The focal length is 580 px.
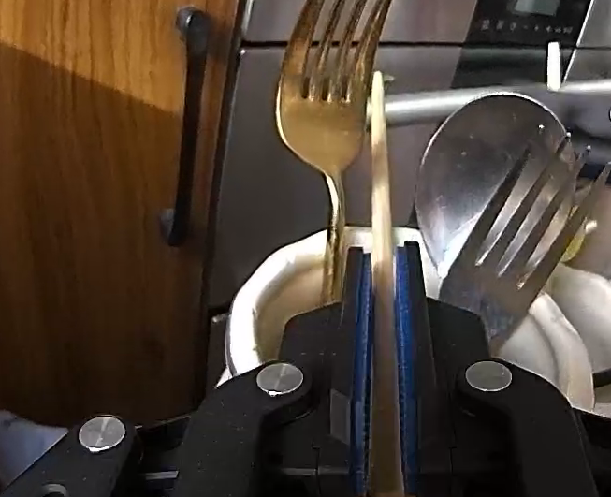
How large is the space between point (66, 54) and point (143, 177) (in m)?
0.093

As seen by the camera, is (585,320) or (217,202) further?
(217,202)

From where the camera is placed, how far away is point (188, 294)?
0.416m

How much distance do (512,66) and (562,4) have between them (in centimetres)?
8.6

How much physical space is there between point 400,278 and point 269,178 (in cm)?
29.3

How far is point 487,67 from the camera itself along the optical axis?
45.6 centimetres

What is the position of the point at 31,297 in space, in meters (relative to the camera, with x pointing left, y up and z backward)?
(0.174, -0.038, -0.339)

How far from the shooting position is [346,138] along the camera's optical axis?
0.134m

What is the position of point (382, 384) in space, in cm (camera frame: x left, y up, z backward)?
(-1.4, -2.6, -10.6)

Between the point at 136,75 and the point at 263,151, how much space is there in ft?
0.360

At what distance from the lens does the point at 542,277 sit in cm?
13.1

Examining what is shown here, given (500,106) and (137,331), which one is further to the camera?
(137,331)

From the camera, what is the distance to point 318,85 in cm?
13.1

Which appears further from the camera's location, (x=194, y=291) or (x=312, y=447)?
(x=194, y=291)

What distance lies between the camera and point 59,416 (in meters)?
0.416

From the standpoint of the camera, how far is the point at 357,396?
8.2 centimetres

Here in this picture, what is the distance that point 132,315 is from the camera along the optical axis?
0.398m

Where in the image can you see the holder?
(292, 311)
